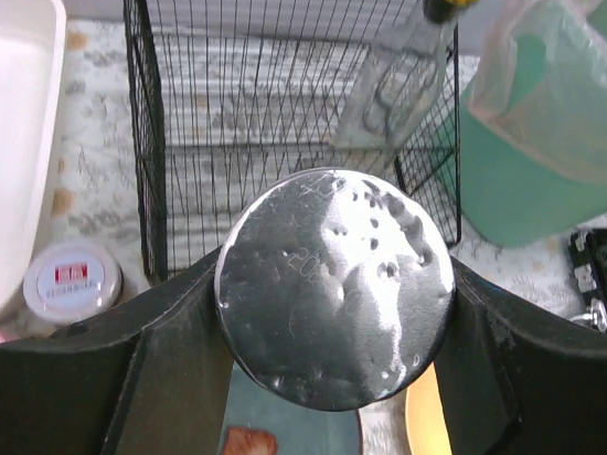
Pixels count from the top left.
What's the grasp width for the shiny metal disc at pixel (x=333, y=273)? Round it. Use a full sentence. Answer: The width across the shiny metal disc at pixel (x=333, y=273) works out to 6 cm.
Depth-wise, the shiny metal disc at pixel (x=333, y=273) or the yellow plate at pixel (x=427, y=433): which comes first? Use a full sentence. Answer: In this photo, of the shiny metal disc at pixel (x=333, y=273) and the yellow plate at pixel (x=427, y=433), the one closer to the camera is the shiny metal disc.
